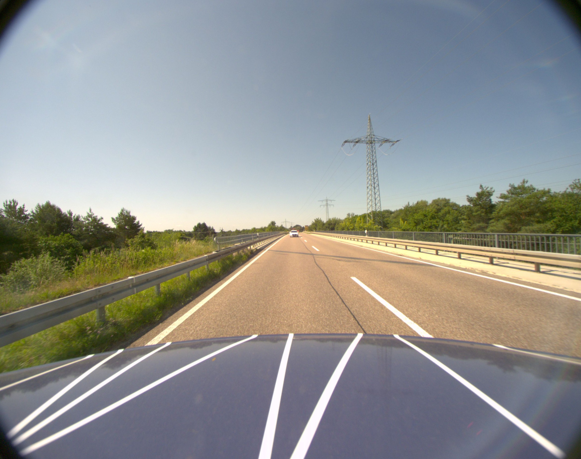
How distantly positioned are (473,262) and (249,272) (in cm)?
903

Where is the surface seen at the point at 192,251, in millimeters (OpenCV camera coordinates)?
(-6533, 1275, 13444)

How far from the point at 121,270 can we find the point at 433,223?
117ft

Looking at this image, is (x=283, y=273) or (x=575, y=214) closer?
(x=283, y=273)

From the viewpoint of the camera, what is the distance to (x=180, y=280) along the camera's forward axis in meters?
5.27

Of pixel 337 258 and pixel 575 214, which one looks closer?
pixel 337 258

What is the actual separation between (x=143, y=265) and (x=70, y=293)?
3.76 m

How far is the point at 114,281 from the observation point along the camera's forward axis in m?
7.24

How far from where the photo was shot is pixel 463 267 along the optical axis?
7636mm

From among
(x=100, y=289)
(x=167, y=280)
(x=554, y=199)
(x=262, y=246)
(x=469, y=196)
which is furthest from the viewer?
(x=469, y=196)

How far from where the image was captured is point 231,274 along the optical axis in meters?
7.92

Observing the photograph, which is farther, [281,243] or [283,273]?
[281,243]

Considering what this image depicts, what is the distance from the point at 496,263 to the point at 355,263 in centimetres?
511

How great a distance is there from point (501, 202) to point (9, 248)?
2431 inches

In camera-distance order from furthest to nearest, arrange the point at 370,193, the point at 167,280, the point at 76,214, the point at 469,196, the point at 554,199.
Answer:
the point at 370,193, the point at 76,214, the point at 469,196, the point at 554,199, the point at 167,280

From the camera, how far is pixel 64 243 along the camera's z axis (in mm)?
31203

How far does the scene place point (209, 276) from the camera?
6.77 meters

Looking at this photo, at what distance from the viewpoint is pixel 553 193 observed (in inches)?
895

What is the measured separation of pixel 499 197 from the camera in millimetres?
25542

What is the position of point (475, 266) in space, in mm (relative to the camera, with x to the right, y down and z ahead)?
(6860, 1295, 7613)

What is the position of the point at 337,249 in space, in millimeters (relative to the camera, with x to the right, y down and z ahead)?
(3624, 1373, 15970)

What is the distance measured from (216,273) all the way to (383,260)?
786 centimetres

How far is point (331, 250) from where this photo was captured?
15.2 meters
